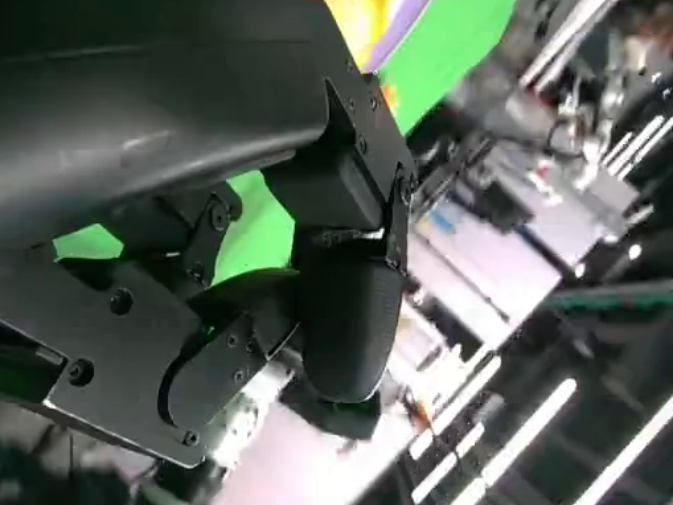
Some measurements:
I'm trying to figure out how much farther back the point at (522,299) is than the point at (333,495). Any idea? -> 1.41 metres
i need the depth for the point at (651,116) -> 4.90 metres
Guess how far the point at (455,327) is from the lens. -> 3.68 metres
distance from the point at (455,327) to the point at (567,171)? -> 1.30 metres
